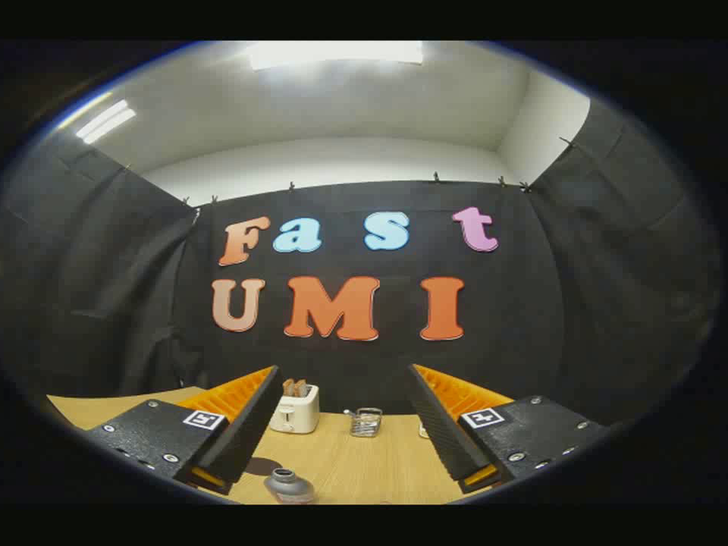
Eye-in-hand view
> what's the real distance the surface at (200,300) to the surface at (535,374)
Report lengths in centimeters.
Around 166.6 cm
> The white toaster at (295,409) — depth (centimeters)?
Around 59.3 cm
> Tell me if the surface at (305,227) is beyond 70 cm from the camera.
Yes
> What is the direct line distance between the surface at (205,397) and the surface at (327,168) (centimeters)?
Around 174.1 cm
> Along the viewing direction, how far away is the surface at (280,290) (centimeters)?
Around 102.2 cm
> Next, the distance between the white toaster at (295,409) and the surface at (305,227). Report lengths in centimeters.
Around 86.8 cm
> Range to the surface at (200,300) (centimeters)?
Around 105.9 cm
